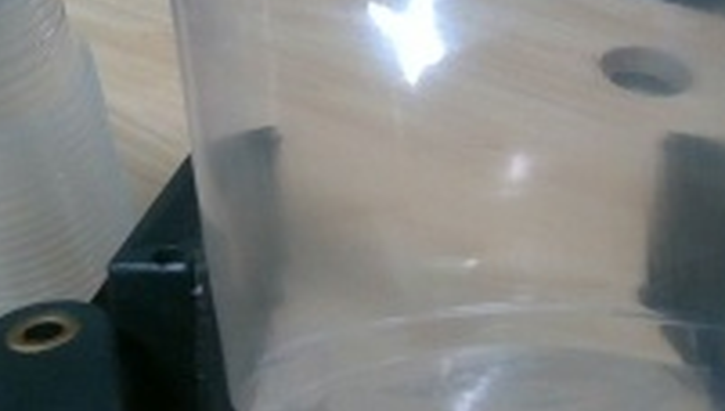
what depth is point (225, 286) at
8.2 centimetres.
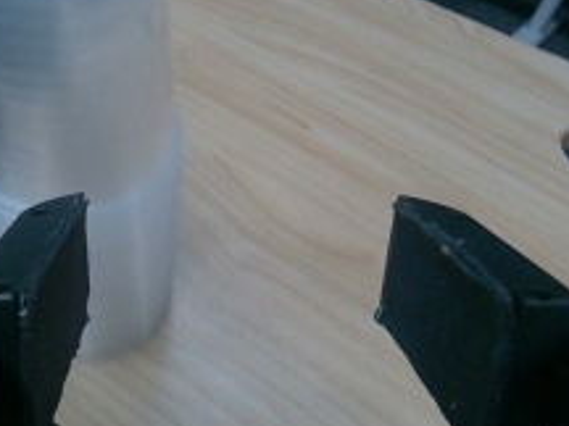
what depth is point (43, 372) at
7.1 centimetres.
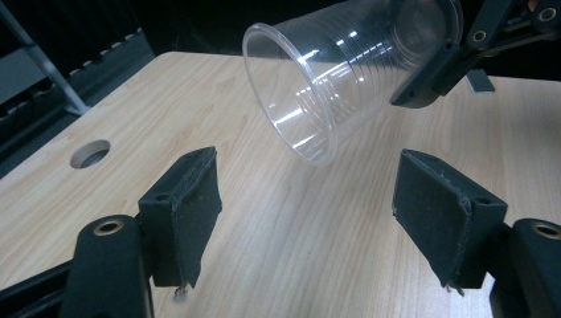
what depth is point (203, 273) at
22.8 centimetres.
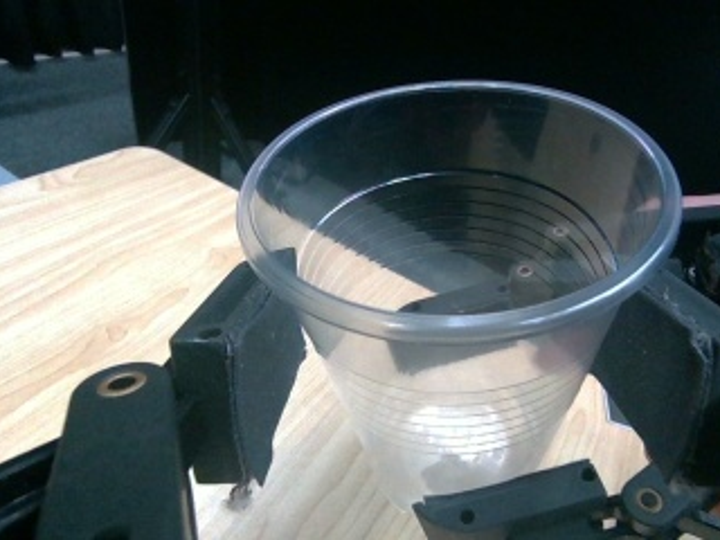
what depth is point (3, 336) at
30.9 centimetres.
